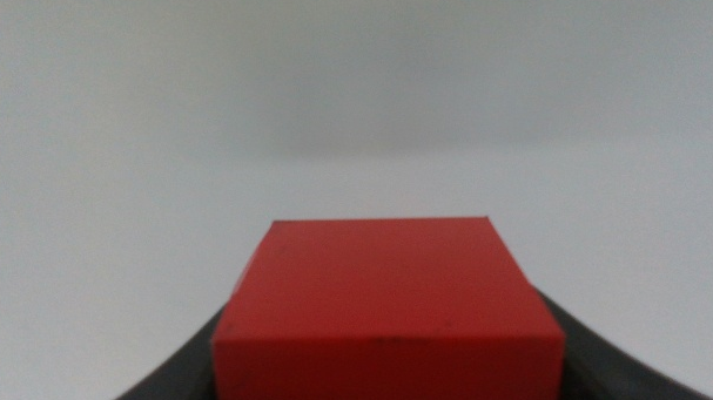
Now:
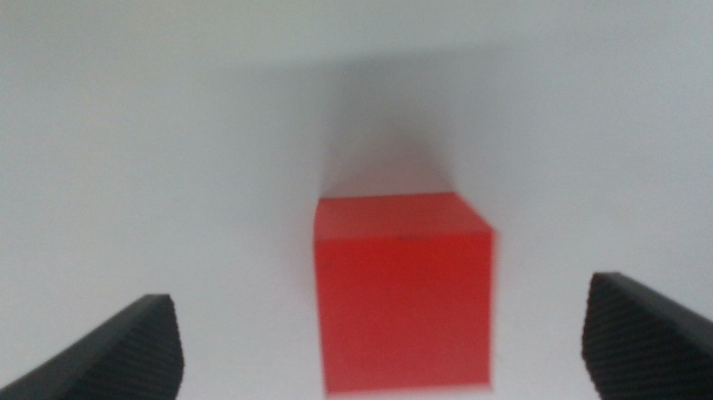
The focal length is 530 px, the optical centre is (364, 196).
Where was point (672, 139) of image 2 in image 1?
out of view
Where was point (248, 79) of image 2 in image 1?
out of view
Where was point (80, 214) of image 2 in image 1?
[707, 142]
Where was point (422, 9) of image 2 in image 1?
out of view
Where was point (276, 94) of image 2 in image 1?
out of view
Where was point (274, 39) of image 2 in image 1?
out of view
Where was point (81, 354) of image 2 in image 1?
on the gripper
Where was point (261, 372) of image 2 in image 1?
out of view
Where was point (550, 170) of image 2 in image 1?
out of view
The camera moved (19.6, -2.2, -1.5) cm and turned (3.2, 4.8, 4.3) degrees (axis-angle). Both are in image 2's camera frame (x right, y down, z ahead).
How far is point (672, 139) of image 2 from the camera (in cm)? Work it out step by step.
Same point in image 1: out of view, so can't triangulate
Depth ≈ 19.5 cm
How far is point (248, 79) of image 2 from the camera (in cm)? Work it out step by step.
Same point in image 1: out of view, so can't triangulate
Depth ≈ 18.5 cm
